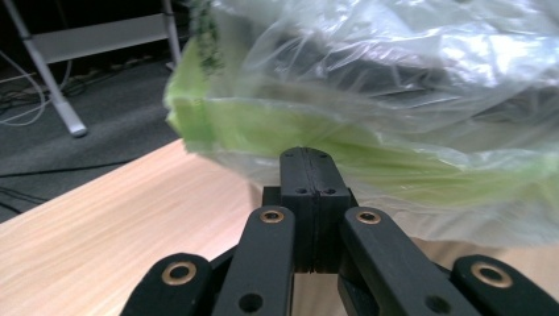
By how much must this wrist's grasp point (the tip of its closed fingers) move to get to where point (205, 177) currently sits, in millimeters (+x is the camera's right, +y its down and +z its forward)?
(-114, 19, 289)

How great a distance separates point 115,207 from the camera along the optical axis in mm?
354

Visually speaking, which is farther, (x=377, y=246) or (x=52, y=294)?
(x=52, y=294)

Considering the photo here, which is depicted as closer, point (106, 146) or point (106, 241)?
point (106, 241)

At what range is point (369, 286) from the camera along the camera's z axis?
6.0 cm

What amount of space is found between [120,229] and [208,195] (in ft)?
0.355

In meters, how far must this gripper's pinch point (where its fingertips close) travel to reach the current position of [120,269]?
0.273

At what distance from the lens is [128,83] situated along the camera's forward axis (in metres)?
1.887

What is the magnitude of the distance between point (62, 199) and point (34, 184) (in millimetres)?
1129

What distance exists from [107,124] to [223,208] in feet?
4.868

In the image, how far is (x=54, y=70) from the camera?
1622 mm

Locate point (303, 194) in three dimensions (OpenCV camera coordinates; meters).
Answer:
(0.007, 0.010, 0.083)

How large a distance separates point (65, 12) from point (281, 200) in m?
1.990

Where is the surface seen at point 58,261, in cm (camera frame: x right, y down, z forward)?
(-23.2, 10.8, 29.8)

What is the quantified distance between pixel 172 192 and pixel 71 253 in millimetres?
123

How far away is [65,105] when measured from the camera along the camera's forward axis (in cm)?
158.5

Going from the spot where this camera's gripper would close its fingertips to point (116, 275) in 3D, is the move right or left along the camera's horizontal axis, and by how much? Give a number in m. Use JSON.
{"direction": "left", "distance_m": 0.175}

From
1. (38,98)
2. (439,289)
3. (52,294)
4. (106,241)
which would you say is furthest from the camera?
(38,98)

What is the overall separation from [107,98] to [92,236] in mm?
1713

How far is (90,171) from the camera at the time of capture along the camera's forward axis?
49.98 inches

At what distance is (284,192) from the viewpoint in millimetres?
84

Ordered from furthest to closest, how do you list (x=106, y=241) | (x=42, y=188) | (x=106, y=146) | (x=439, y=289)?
(x=106, y=146) > (x=42, y=188) > (x=106, y=241) > (x=439, y=289)

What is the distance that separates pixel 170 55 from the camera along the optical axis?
7.339ft

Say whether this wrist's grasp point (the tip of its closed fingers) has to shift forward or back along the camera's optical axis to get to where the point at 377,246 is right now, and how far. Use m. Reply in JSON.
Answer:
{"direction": "back", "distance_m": 0.051}

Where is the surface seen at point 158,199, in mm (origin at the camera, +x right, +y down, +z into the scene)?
(-155, 53, 367)

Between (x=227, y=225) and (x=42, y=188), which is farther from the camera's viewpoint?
(x=42, y=188)

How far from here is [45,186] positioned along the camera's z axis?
3.908ft
